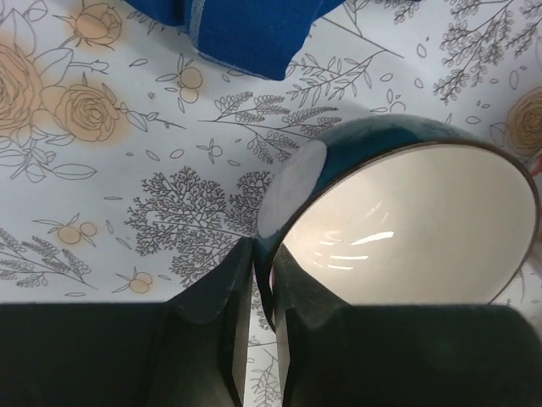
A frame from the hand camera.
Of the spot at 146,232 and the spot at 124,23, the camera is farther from the spot at 146,232.
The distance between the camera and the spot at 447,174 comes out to 149 millimetres.
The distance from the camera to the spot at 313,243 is 170 millimetres.
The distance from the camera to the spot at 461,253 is 155 millimetres.
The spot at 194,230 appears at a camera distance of 186 millimetres.
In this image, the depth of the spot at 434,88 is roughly 171 millimetres.
